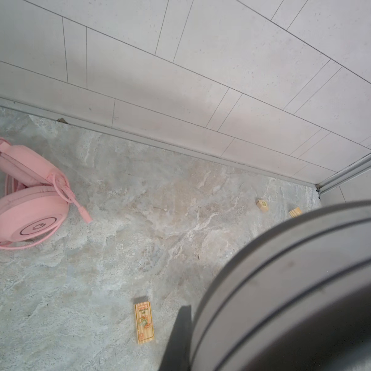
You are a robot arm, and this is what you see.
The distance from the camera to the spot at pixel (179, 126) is 0.574 metres.
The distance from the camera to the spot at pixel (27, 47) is 0.413 metres.
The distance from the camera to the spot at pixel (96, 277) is 0.379 metres.
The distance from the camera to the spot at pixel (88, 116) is 0.540 metres.
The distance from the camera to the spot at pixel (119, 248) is 0.418 metres.
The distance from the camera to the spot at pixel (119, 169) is 0.499 metres.
